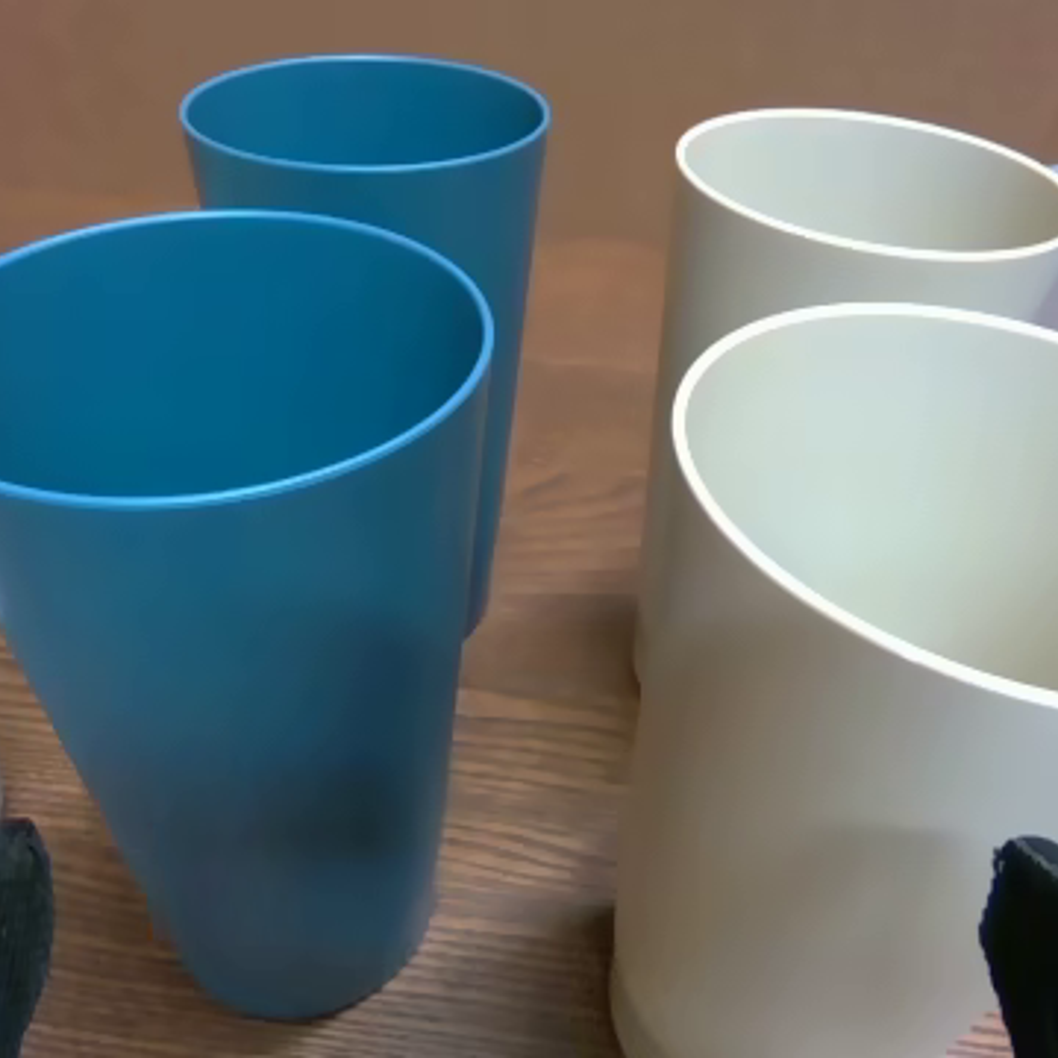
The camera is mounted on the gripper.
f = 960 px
From the image, the width of the dark blue cup near column 216, row 559 is estimated at 78 millimeters.
Along the camera's viewing axis, the cream cup near column 965, row 677 is 99 millimeters out.
The longest measurement of the dark blue cup near column 216, row 559 is around 136 millimeters.
